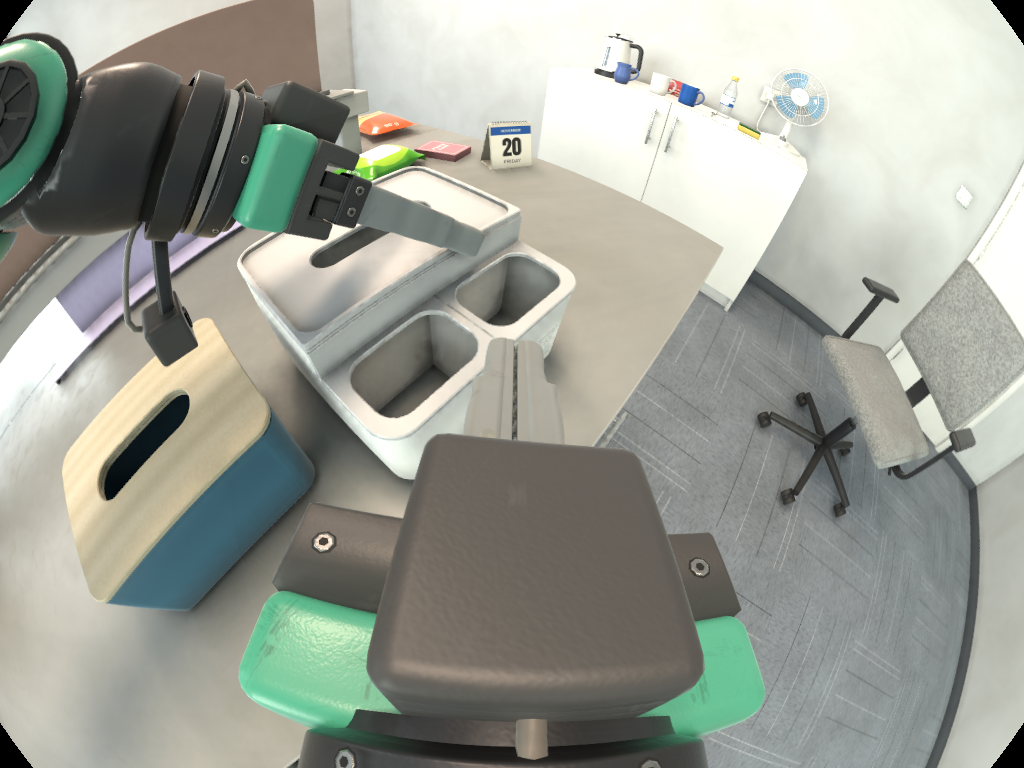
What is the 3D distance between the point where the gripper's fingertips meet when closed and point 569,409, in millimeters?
140

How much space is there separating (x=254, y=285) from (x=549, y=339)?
215mm

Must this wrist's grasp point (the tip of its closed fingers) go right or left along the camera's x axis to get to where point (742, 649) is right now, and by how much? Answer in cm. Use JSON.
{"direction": "right", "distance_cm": 3.6}

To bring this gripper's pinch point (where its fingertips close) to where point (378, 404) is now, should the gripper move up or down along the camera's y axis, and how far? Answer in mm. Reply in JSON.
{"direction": "down", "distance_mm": 28}

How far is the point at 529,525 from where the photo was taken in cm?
3.8

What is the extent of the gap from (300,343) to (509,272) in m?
0.185

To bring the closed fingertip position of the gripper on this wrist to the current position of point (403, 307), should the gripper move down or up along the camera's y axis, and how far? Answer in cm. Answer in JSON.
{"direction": "up", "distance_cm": 3.4}

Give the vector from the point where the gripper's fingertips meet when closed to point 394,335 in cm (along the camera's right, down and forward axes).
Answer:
(-7.7, -1.9, 6.3)

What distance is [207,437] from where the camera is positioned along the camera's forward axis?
154 mm

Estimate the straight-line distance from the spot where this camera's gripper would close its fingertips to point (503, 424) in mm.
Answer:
65

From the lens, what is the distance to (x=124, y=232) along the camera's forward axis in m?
0.273

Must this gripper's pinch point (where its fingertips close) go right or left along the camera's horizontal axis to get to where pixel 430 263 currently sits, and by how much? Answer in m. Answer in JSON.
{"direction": "left", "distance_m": 0.050}

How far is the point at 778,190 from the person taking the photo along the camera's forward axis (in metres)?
1.037

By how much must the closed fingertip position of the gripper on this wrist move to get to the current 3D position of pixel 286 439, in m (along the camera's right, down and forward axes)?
(-0.136, 0.046, 0.023)

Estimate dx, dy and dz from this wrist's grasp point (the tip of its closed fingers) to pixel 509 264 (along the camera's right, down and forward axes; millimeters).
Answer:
(-3, -86, 126)

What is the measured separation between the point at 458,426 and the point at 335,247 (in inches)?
7.31

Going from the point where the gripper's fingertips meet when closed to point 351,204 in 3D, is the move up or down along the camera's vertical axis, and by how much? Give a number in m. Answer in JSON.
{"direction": "up", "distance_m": 0.061}

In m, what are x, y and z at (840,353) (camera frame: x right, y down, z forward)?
(1.026, -0.095, 0.833)

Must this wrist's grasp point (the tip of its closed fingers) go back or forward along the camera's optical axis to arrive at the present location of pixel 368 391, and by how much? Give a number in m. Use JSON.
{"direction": "forward", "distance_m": 0.076}

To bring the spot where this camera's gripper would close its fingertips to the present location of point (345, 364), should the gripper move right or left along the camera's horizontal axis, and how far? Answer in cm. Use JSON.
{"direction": "left", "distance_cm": 9.6}
